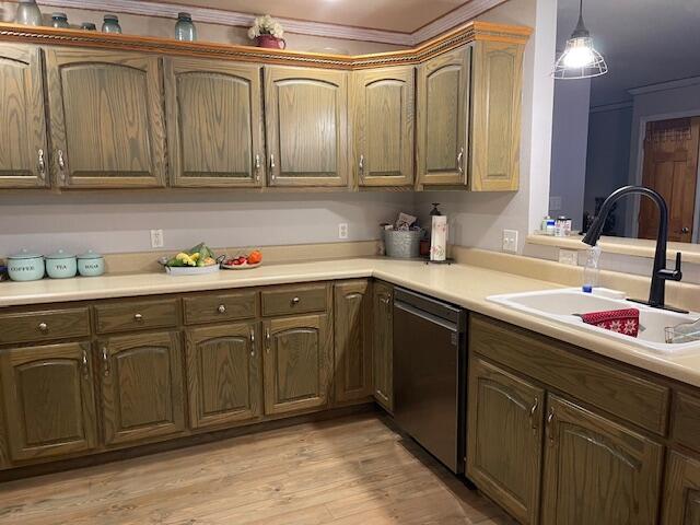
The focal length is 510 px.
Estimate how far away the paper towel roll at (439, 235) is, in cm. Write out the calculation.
Edges: (439, 215), (438, 261)
Physical span ~ 28.3 cm
Span in pixels = sqrt((439 - 438)**2 + (261 - 215)**2) = 46 px
Distance from the camera = focal length * physical span / span in pixels = 510 * 28.3 / 46 = 313.8 cm
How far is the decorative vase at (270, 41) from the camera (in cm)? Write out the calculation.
Edges: (254, 40), (285, 42)
Physical span ~ 17.8 cm
Span in pixels = sqrt((285 - 254)**2 + (42 - 40)**2) = 31 px
Distance from the camera = focal length * physical span / span in pixels = 510 * 17.8 / 31 = 292.8 cm
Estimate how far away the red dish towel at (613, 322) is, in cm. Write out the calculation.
Edges: (579, 314), (639, 329)
Physical span ~ 22.1 cm
Span in pixels = sqrt((639 - 579)**2 + (329 - 314)**2) = 62 px
Distance from the camera = focal length * physical span / span in pixels = 510 * 22.1 / 62 = 181.8 cm
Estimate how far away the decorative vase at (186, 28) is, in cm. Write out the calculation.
Edges: (185, 12), (185, 41)
Physical span ~ 15.8 cm
Span in pixels = 41 - 12 = 29 px
Distance from the camera = focal length * physical span / span in pixels = 510 * 15.8 / 29 = 277.9 cm
